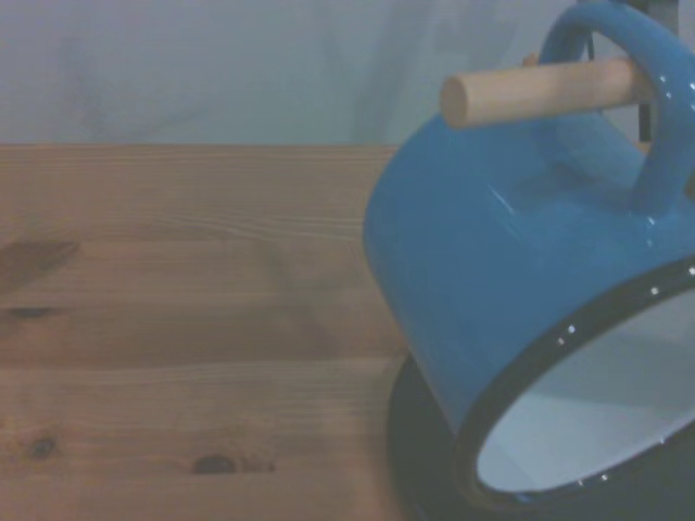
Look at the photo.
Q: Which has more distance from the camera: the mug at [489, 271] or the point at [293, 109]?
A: the point at [293, 109]
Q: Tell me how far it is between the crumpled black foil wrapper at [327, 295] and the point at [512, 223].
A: I can't find the crumpled black foil wrapper in this picture.
